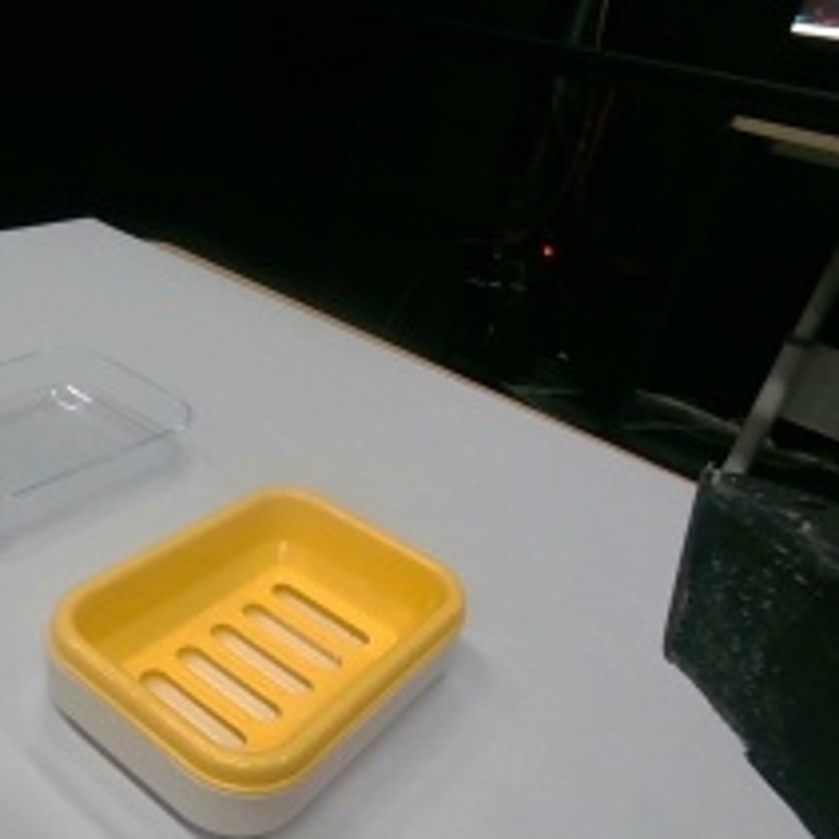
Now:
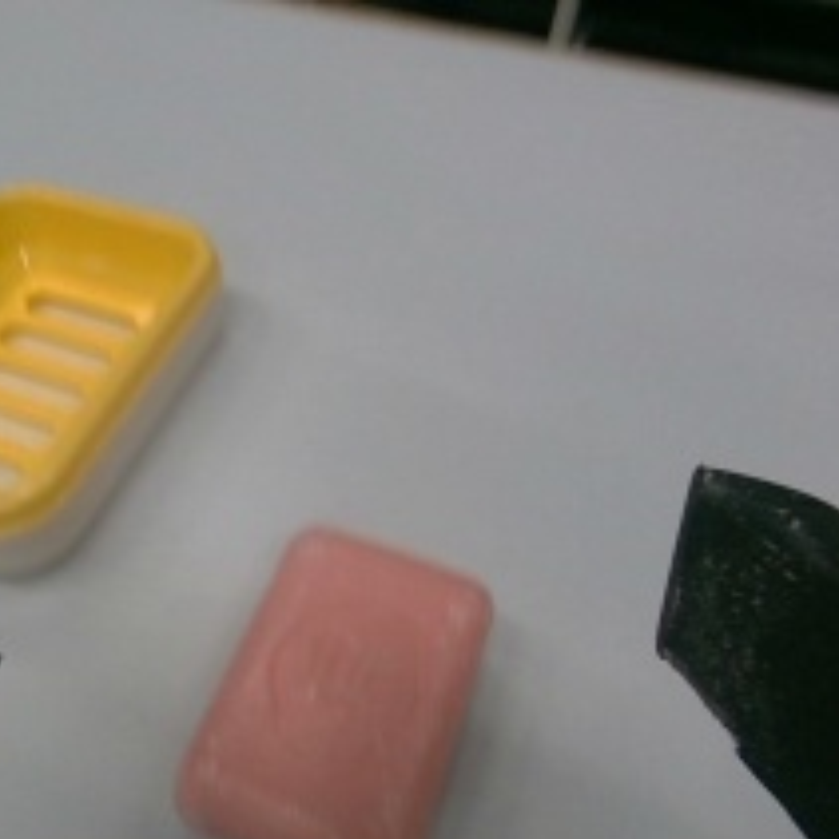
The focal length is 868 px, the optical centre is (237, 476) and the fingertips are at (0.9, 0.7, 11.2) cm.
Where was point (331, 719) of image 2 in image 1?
out of view
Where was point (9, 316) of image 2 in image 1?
[256, 595]
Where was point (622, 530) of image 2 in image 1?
out of view
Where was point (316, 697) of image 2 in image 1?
out of view
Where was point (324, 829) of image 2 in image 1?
out of view
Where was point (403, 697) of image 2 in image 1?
out of view
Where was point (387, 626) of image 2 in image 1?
out of view
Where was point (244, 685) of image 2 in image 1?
out of view
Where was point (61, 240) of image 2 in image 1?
[321, 546]
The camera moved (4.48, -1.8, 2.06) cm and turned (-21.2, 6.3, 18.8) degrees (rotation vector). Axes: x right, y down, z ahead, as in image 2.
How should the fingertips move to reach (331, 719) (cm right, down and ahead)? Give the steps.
Match in image 1: out of view, so can't triangulate
Estimated depth ≈ 18.4 cm
Right of the camera = (x − centre x) × depth / focal length = (331 − 237) × 18.4 / 868 = 2.0 cm
Down from the camera = (y − centre y) × depth / focal length = (719 − 476) × 18.4 / 868 = 5.2 cm
From the fingertips = (right, down, depth) − fingertips = (2.0, 5.2, 18.4) − (0.9, 0.7, 11.2) = (1.1, 4.5, 7.2) cm
Is that point where the fingertips would close? no
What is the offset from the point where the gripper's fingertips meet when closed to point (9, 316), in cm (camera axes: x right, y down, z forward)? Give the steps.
Match in image 1: (256, 595)
Lens distortion: small
With the camera's turn undone = (256, 595) rotated by (21.2, -6.3, -18.8) degrees = (145, 278)
Disparity in x = 145 − 9 = 136 px
Pixels from centre = 145 − 237 = -92 px
Depth = (focal length × move right − pixels from centre × move ahead) / disparity = (868 × 4.48 − (-92) × 2.06) / 136 = (3888.64 − (-189.52)) / 136 = 4078.16 / 136 = 30.0 cm
Right of the camera = (x − centre x) × depth / focal length = (9 − 237) × 30.0 / 868 = -7.9 cm
Down from the camera = (y − centre y) × depth / focal length = (316 − 476) × 30.0 / 868 = -5.5 cm
From the fingertips = (right, down, depth) − fingertips = (-7.9, -5.5, 30.0) − (0.9, 0.7, 11.2) = (-8.8, -6.2, 18.8) cm
Is that point where the fingertips would close? no
